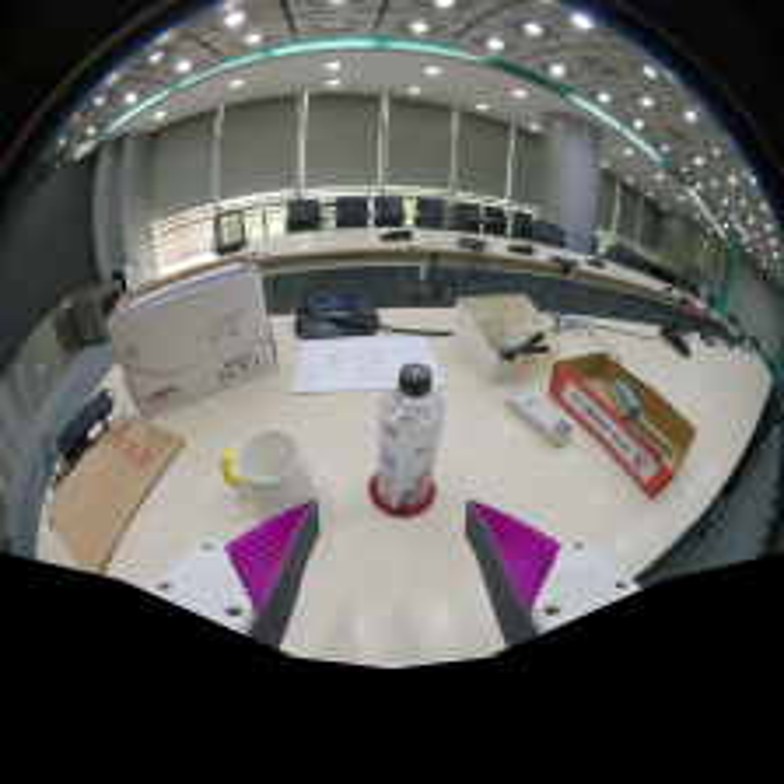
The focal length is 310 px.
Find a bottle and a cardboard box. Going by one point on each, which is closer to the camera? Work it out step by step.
Bottle: at (411, 414), depth ≈ 28.1 cm
Cardboard box: at (484, 323), depth ≈ 65.1 cm
Depths: 28.1 < 65.1
Closer to the camera: bottle
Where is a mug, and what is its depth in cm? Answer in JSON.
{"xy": [274, 484], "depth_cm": 30.3}
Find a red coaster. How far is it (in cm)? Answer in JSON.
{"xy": [376, 498], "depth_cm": 38.5}
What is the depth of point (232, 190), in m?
3.482
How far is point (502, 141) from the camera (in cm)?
413.9
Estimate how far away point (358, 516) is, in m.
0.363
